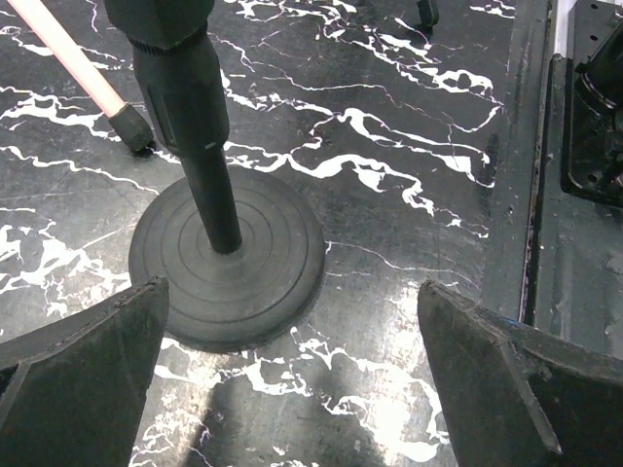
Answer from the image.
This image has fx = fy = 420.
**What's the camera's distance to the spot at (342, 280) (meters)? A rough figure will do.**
~0.24 meters

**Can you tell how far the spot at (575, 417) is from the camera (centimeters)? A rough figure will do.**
~7 centimeters

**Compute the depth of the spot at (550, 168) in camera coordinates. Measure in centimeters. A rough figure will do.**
~29 centimeters

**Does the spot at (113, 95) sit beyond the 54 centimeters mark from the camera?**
no

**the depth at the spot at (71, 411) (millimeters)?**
~85 millimeters

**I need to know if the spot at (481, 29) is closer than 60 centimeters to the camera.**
yes

